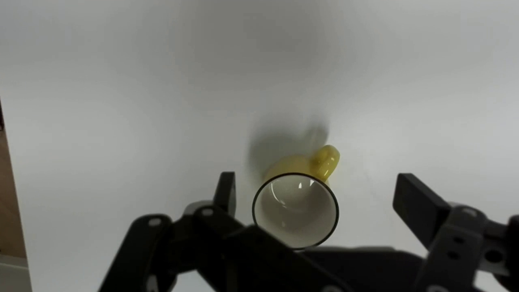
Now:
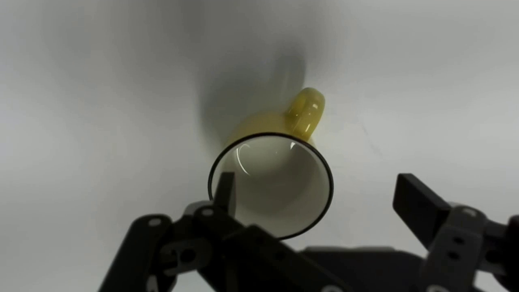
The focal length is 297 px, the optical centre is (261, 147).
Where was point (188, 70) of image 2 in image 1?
[247, 123]
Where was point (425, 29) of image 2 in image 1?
[413, 116]
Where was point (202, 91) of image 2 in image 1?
[254, 138]
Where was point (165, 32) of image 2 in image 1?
[236, 97]
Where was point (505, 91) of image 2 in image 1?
[470, 164]
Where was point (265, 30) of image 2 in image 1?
[303, 104]
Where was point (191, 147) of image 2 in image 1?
[239, 176]
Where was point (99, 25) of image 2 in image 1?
[194, 88]
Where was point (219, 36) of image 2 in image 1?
[271, 104]
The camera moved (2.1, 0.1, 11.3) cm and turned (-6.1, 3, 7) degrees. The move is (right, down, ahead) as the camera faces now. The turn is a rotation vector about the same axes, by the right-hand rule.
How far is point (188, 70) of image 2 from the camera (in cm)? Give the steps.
In image 1: (247, 123)
Lens distortion: small
With the camera's turn undone = (247, 123) rotated by (6.1, -3, -7) degrees = (226, 94)
Parallax in x = 226 − 188 = 38 px
Pixels from centre = 226 − 261 = -35 px
Depth = (focal length × move right − pixels from centre × move ahead) ÷ parallax = (297 × 2.1 − (-35) × 11.3) ÷ 38 = (623.7 − (-395.5)) ÷ 38 = 1019.2 ÷ 38 = 26.8 cm
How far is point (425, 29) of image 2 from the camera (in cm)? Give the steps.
In image 1: (413, 116)
Lens distortion: small
With the camera's turn undone = (413, 116) rotated by (6.1, -3, -7) degrees = (390, 67)
Parallax in y = 67 − 29 = 38 px
Pixels from centre = 67 − 147 = -80 px
Depth = (focal length × move down − pixels from centre × move ahead) ÷ parallax = (297 × 0.1 − (-80) × 11.3) ÷ 38 = (29.7 − (-904)) ÷ 38 = 933.7 ÷ 38 = 24.6 cm
